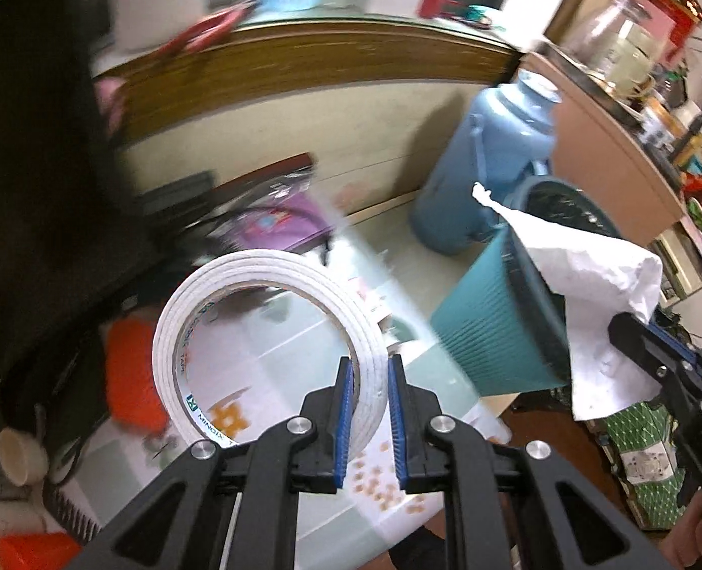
(1) The surface at x=259, y=206 is how far from the camera? I need it in inches.
Solution: 14.4
(2) The patterned tablecloth seen at x=271, y=343 is how far from the camera? I need it in inches.
Solution: 13.6
(3) The surface at x=575, y=386 is how far from the camera? I need it in inches.
Solution: 4.5
(4) The surface at x=400, y=331 is how far from the camera? I need it in inches.
Solution: 14.9
(5) The surface at x=313, y=504 is how far from the camera? I need it in inches.
Solution: 10.7
(6) The surface at x=536, y=109 is how far from the camera? I need it in inches.
Solution: 13.0
(7) Please tell me the depth of the surface at x=148, y=347 as seen from the camera. I need it in inches.
Solution: 11.3
(8) Can you tell how far the surface at x=538, y=77 is from the camera? I need it in inches.
Solution: 12.3
